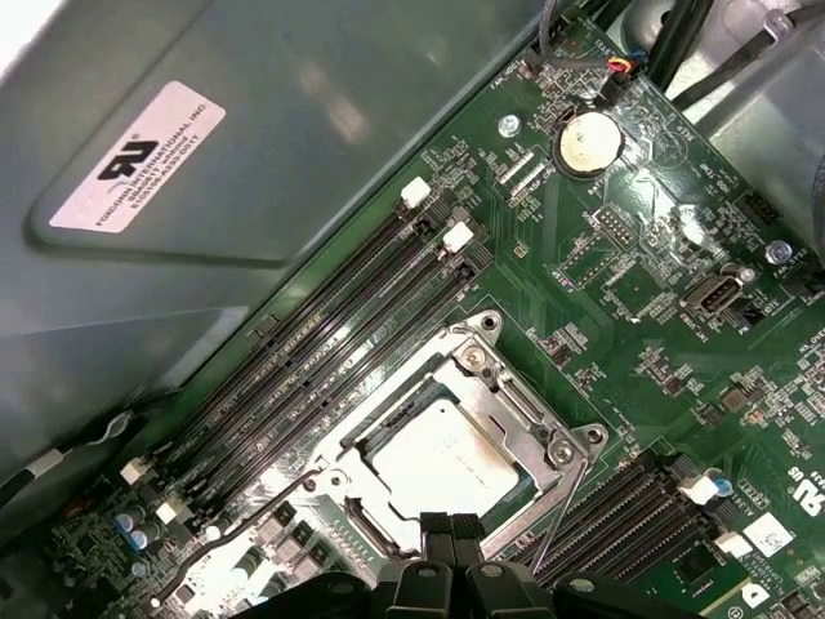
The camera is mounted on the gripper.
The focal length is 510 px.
For my lab report, what is the width of the pale square cpu at (440, 462) (centimetres)?
4.2 centimetres

